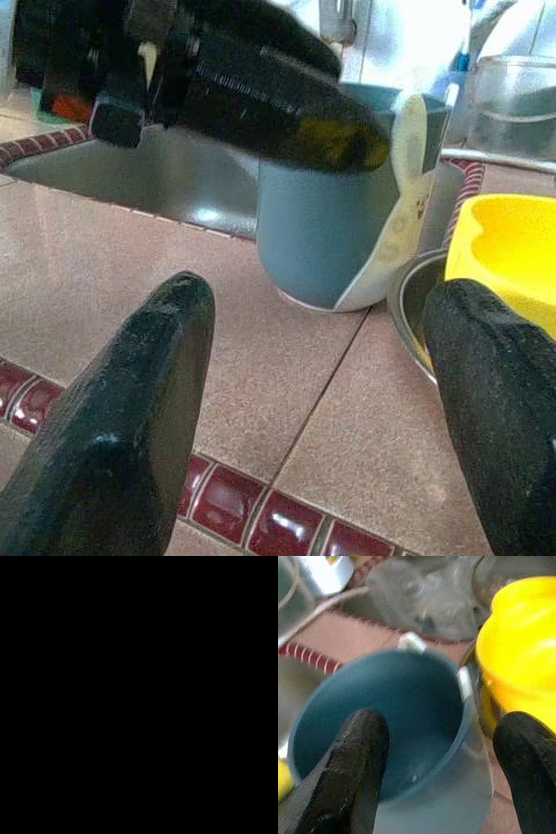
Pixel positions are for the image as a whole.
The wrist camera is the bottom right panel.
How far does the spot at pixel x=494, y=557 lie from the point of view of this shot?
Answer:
54.8 centimetres
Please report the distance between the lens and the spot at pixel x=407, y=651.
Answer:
14.5 centimetres
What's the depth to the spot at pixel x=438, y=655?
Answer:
13.7 centimetres
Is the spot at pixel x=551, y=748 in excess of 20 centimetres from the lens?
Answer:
nope
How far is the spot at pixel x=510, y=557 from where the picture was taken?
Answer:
55.2 centimetres
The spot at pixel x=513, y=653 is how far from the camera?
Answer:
20.7 centimetres
